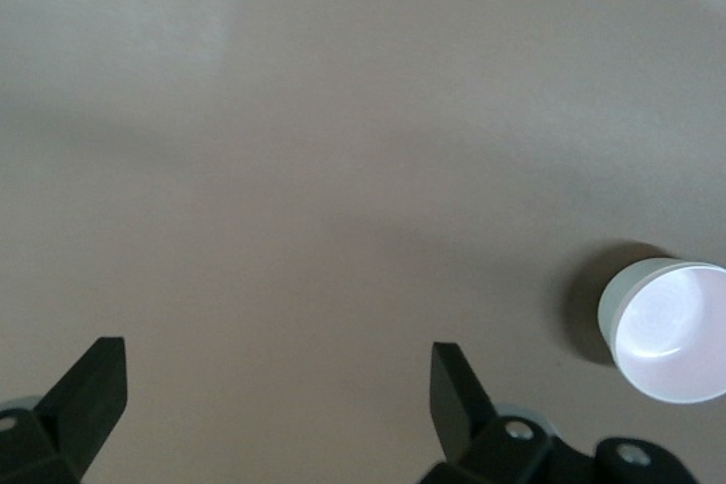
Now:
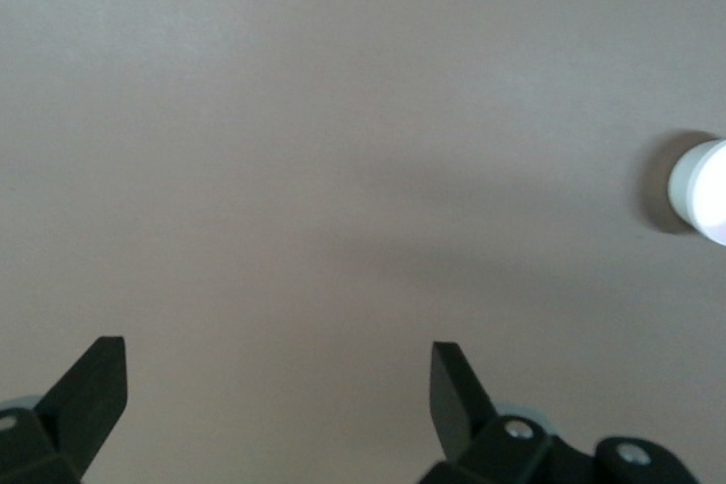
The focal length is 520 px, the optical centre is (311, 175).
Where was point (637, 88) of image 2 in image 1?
[563, 183]
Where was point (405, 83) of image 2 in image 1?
[269, 156]
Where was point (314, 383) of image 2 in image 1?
out of view
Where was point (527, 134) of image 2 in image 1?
[419, 228]
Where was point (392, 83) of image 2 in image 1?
[252, 155]
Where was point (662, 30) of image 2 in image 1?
[600, 112]
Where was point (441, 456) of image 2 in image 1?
on the gripper
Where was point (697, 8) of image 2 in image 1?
[647, 89]
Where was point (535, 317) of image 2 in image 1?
[419, 446]
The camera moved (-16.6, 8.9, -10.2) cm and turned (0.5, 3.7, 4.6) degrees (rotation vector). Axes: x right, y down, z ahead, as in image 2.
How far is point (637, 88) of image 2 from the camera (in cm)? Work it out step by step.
In image 1: (563, 183)
Lens distortion: small
With the camera's turn undone = (563, 183) rotated by (-0.5, -3.7, -4.6) degrees = (523, 169)
Shift in x = 523 - 637 = -114 px
Pixels from centre = 523 - 311 = 212 px
Depth = (focal length · move right - pixels from centre · move ahead) / shift = (520 · (-16.6) - 212 · (-10.2)) / (-114) = (-8632 - (-2162.4)) / (-114) = -6469.6 / (-114) = 56.8 cm
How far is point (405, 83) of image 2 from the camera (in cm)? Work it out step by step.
In image 1: (269, 156)
Lens distortion: small
With the camera's turn undone = (269, 156) rotated by (-0.5, -3.7, -4.6) degrees = (234, 165)
Shift in x = 234 - 405 = -171 px
Pixels from centre = 234 - 311 = -77 px
Depth = (focal length · move right - pixels from centre · move ahead) / shift = (520 · (-16.6) - (-77) · (-10.2)) / (-171) = (-8632 - 785.4) / (-171) = -9417.4 / (-171) = 55.1 cm
